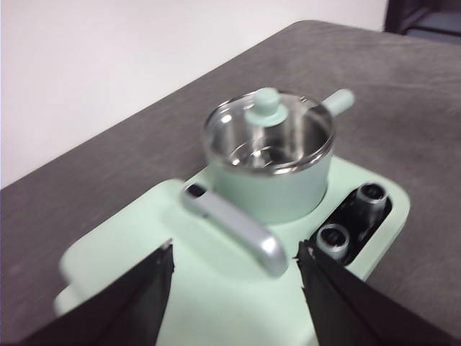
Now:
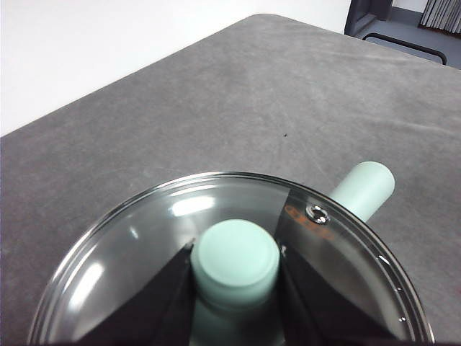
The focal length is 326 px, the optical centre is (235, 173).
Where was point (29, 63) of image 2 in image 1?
[159, 66]
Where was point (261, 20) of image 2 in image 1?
[302, 25]
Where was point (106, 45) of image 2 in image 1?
[198, 52]
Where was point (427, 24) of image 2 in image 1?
out of view
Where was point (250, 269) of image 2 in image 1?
[265, 95]
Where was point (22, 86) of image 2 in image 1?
[155, 79]
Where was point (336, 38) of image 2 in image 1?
[359, 32]
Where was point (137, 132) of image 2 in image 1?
[218, 102]
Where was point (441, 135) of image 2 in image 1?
[423, 90]
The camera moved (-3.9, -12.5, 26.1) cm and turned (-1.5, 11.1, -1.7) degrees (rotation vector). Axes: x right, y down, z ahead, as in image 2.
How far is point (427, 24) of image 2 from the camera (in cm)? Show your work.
Match in image 1: out of view, so can't triangulate
Depth: about 274.7 cm
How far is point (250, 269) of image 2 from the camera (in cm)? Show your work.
Match in image 1: (265, 95)
Lens distortion: small
Without the rotation = (265, 95) rotated by (1.5, -11.1, 1.7) degrees = (204, 86)
Disparity in y = 86 - 269 = -183 px
Pixels from centre = 86 - 173 = -87 px
Depth = (focal length * move down - pixels from centre * move ahead) / disparity = (326 * (-12.5) - (-87) * 26.1) / (-183) = (-4075 - (-2270.7)) / (-183) = -1804.3 / (-183) = 9.9 cm
